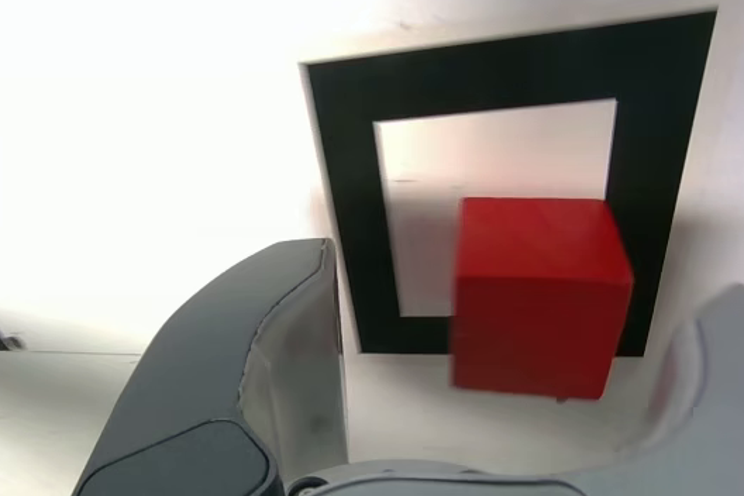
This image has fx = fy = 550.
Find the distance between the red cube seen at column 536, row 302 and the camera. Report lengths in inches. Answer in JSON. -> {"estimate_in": 5.2}
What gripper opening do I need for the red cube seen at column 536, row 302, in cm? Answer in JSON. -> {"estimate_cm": 4.0}
